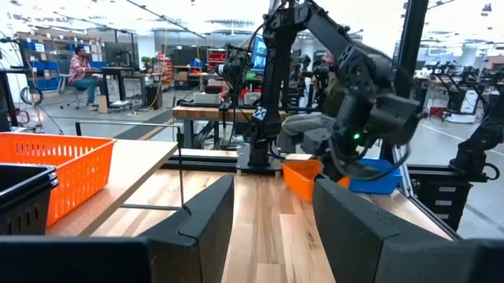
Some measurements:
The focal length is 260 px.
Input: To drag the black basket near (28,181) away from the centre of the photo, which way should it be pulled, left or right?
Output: left
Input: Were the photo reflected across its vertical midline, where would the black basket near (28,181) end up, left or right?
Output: right
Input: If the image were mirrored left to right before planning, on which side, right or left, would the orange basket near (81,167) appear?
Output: right
